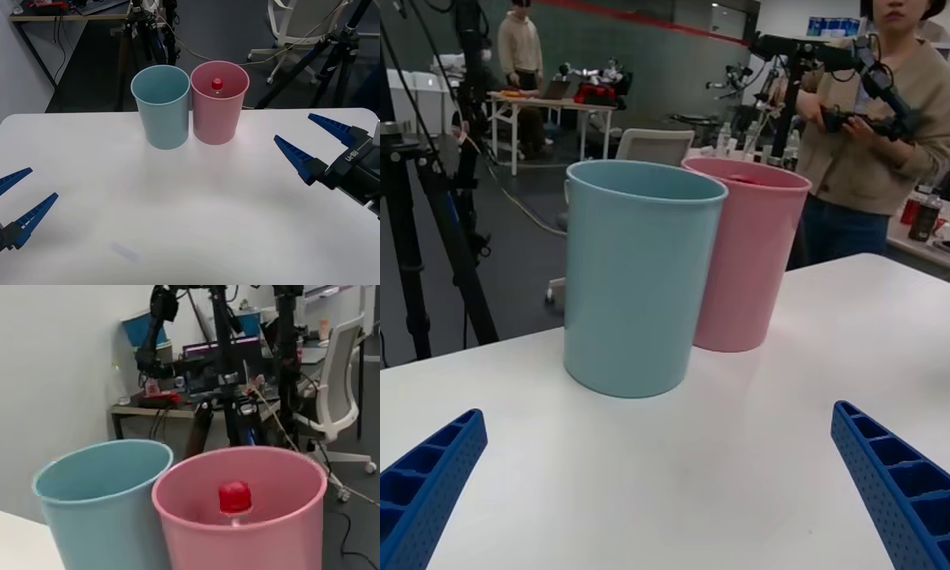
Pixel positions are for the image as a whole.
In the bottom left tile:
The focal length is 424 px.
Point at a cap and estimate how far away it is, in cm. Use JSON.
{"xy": [234, 496], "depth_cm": 40.9}
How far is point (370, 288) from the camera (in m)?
5.52
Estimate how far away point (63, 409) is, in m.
1.84
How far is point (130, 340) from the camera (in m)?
2.01
